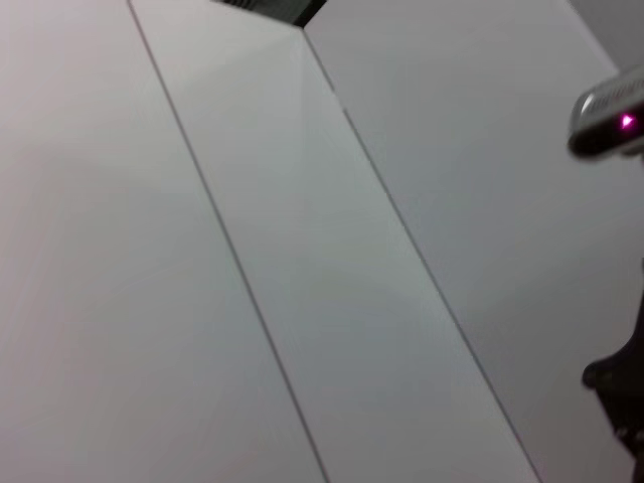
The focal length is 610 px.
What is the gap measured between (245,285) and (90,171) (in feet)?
0.67

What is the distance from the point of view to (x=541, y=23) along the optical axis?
0.84 metres

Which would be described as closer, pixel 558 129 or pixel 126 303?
pixel 126 303

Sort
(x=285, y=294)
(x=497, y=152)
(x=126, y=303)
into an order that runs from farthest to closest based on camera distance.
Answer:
(x=497, y=152) → (x=285, y=294) → (x=126, y=303)

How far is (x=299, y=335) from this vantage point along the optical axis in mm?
701

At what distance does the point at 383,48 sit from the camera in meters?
0.99

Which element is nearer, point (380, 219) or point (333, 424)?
point (333, 424)

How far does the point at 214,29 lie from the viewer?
0.92 m

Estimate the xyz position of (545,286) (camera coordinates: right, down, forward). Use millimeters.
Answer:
(311, 56, 832)

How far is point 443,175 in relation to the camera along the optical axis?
3.030 feet

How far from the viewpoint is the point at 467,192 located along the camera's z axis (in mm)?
901

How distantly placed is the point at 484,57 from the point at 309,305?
45.0 cm

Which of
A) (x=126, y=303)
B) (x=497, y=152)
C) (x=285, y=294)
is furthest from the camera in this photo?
(x=497, y=152)

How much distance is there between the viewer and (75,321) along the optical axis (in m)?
0.56

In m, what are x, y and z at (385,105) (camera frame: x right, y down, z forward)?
(0.113, -0.224, 0.986)

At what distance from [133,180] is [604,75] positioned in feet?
1.96

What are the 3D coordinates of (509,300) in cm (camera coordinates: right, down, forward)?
(27.2, 7.8, 86.1)

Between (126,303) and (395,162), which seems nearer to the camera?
(126,303)

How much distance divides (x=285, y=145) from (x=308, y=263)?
7.74 inches

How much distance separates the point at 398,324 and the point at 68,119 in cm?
47.3

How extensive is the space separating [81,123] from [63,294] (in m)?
0.21

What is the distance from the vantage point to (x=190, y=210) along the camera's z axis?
2.304 feet

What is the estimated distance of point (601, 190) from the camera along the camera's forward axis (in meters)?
0.79
